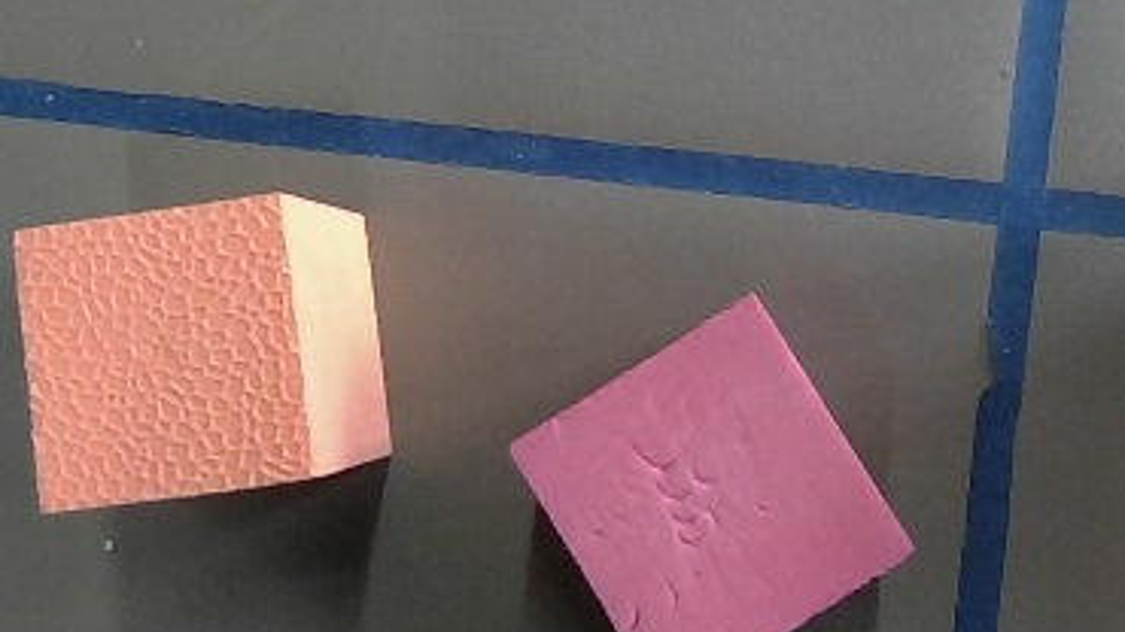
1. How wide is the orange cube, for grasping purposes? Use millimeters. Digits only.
78
